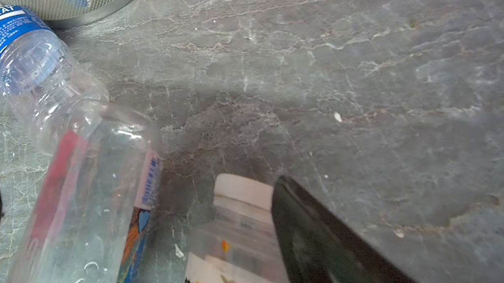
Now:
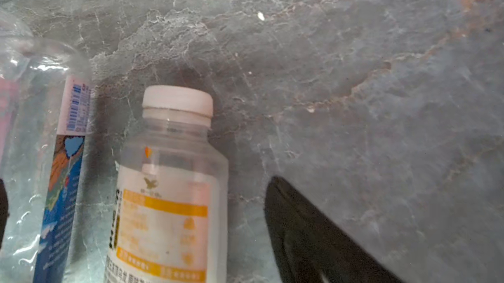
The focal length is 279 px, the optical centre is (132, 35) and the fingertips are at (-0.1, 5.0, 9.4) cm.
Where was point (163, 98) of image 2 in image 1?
[236, 188]
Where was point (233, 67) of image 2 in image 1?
[307, 167]
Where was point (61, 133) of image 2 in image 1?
[137, 205]
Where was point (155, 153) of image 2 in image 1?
[231, 250]
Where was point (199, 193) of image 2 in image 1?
out of view
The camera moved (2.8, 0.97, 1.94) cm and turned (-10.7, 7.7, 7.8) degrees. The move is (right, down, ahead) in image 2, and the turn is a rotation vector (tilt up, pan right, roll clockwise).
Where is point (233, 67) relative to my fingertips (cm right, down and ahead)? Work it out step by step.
In image 1: (307, 167)
Lens distortion: small
Without the rotation = (307, 167) rotated by (10.7, -7.7, -7.8) degrees = (261, 82)
Parallax in x = 261 - 233 = 28 px
Pixels from centre = 261 - 132 = 129 px
Depth = (focal length * move right - pixels from centre * move ahead) / parallax = (279 * 2.8 - 129 * 1.94) / 28 = (781.2 - 250.26) / 28 = 530.94 / 28 = 19.0 cm
Right of the camera = (x - centre x) * depth / focal length = (233 - 132) * 19.0 / 279 = 6.9 cm
Down from the camera = (y - centre y) * depth / focal length = (67 - 35) * 19.0 / 279 = 2.2 cm
Offset = (right, down, depth) - fingertips = (6.9, 2.2, 19.0) - (-0.1, 5.0, 9.4) = (7.0, -2.8, 9.6) cm
Between the fingers? no
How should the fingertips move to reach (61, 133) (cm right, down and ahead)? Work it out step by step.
In image 1: (137, 205)
Lens distortion: small
Without the rotation = (137, 205) rotated by (10.7, -7.7, -7.8) degrees = (118, 141)
Parallax in x = 118 - 61 = 57 px
Pixels from centre = 118 - 132 = -14 px
Depth = (focal length * move right - pixels from centre * move ahead) / parallax = (279 * 2.8 - (-14) * 1.94) / 57 = (781.2 - (-27.16)) / 57 = 808.36 / 57 = 14.2 cm
Right of the camera ~ -3.6 cm
Down from the camera ~ 4.7 cm
Offset = (right, down, depth) - fingertips = (-3.6, 4.7, 14.2) - (-0.1, 5.0, 9.4) = (-3.5, -0.3, 4.8) cm
Between the fingers? no
